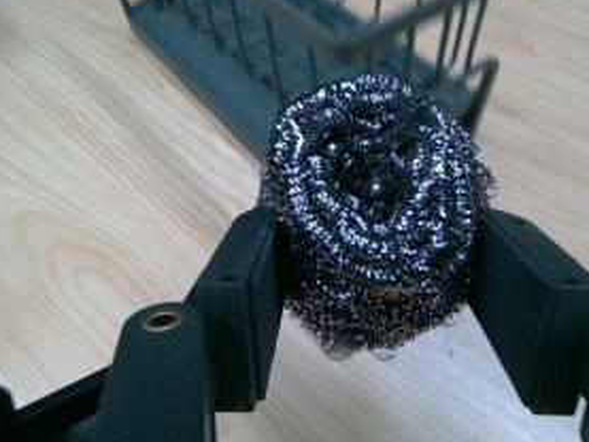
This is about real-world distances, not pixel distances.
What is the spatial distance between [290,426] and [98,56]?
27.3 cm

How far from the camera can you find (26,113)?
294 millimetres

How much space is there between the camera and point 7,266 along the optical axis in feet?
0.751

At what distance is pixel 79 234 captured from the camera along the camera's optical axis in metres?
0.236

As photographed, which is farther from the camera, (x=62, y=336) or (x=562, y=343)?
(x=62, y=336)

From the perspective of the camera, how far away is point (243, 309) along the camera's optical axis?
7.3 cm

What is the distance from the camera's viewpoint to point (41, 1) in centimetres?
37.3

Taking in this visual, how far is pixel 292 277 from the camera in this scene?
96 millimetres

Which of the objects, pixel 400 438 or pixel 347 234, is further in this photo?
pixel 400 438

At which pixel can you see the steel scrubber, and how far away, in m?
(379, 213), 0.094 m

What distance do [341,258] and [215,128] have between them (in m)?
0.201

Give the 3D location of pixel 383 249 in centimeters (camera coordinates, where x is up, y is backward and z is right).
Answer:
(-0.5, -8.6, 1.7)

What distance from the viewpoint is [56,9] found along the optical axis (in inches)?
14.33

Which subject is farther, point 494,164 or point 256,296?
point 494,164

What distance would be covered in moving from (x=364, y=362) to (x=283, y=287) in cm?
10.1

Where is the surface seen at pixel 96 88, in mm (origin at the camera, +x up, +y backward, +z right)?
(83, -304, -123)

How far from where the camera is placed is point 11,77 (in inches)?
12.51

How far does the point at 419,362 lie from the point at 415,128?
11.7 centimetres
